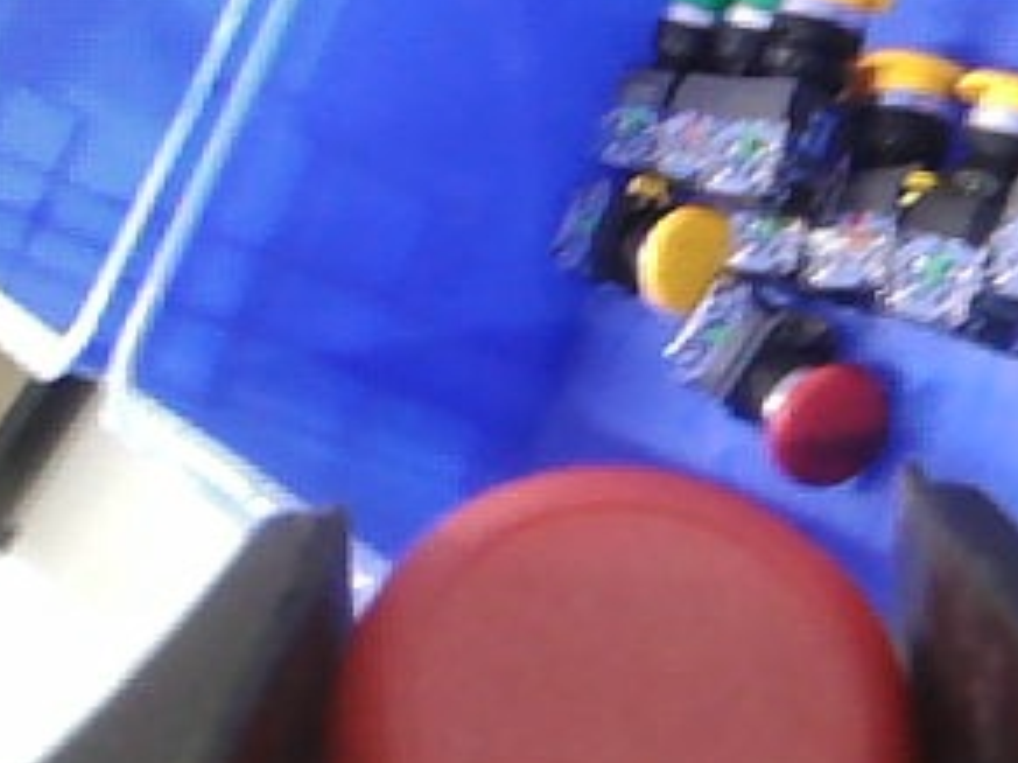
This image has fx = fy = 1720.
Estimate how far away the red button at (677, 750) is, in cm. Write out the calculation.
True span ≈ 3.3 cm
Endpoints: (334, 750), (911, 750)
Span in pixels = 911 - 334 = 577 px
Distance = focal length · true span / span in pixels = 1720 · 3.3 / 577 = 9.8 cm
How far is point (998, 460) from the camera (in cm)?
47.6
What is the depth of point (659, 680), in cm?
9.7
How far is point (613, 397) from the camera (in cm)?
61.6
